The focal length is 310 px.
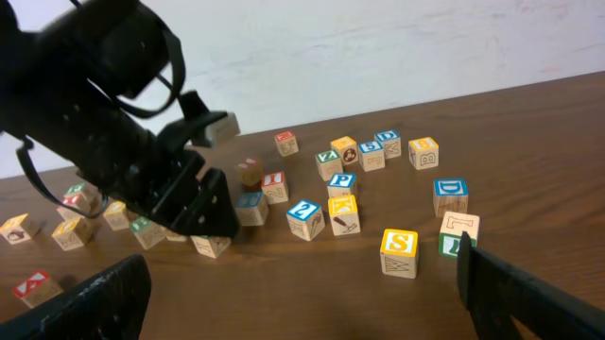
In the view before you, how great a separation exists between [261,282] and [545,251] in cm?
26.1

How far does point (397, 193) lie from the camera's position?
1.237 feet

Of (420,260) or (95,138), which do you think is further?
(420,260)

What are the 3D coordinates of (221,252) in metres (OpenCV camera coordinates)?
(-0.090, 0.097, 0.356)

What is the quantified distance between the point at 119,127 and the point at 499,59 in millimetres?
604

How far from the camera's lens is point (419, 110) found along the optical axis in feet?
1.84

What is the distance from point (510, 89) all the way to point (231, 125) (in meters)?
0.53

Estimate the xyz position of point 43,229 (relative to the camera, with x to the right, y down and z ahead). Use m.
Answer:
(-0.414, 0.098, 0.492)

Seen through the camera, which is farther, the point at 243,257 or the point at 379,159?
the point at 379,159

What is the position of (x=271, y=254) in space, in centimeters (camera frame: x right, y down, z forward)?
(-3.0, 9.4, 33.6)

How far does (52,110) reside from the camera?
8.15 inches

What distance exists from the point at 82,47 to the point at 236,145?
389mm

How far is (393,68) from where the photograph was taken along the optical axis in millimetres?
560

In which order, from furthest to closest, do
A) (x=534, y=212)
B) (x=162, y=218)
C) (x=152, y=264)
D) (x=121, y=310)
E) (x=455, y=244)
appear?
(x=152, y=264) > (x=534, y=212) > (x=455, y=244) > (x=162, y=218) > (x=121, y=310)

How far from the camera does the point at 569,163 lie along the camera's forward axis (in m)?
0.35

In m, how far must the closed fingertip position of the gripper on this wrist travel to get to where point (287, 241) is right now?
0.26

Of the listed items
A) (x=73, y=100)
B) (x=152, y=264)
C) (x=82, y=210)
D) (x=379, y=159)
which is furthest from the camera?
(x=82, y=210)

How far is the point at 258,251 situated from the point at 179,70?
20.4 cm

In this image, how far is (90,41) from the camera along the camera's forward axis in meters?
0.22

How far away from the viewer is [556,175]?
0.34 metres

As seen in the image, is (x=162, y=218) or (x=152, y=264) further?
(x=152, y=264)

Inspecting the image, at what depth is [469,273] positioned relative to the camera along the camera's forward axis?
0.297 ft

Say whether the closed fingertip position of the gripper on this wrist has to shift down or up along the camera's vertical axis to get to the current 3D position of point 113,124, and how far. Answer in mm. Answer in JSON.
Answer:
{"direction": "up", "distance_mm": 70}

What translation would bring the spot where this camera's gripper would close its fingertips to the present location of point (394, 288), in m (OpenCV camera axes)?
(0.084, 0.071, 0.175)

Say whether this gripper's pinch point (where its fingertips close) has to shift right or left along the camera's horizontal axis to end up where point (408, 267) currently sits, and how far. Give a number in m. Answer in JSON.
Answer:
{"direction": "right", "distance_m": 0.096}

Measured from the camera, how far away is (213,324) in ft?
0.91

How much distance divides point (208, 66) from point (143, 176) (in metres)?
0.38
